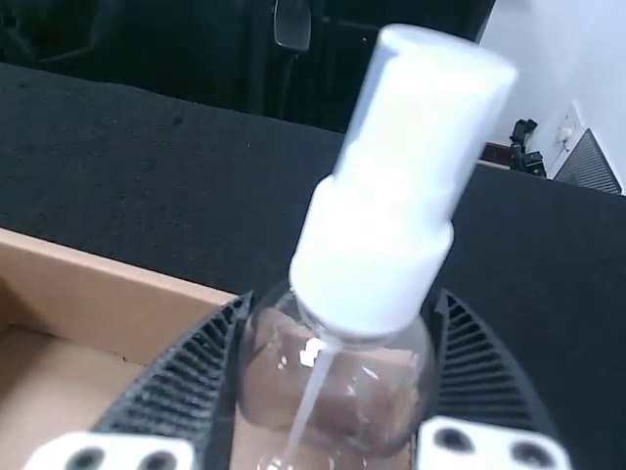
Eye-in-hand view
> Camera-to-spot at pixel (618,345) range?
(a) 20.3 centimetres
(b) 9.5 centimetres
a
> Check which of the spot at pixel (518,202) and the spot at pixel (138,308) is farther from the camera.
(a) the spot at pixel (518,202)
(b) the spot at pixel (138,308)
a
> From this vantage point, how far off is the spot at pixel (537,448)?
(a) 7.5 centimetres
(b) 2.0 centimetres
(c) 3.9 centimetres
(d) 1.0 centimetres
a
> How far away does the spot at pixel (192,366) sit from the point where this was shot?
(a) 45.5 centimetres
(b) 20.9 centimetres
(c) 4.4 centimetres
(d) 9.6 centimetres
d
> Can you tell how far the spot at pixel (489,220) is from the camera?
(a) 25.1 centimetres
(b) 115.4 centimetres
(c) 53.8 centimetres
a
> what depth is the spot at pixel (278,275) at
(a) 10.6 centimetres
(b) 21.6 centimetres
b
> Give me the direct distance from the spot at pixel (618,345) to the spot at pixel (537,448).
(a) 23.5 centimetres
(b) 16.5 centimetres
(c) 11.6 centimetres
b
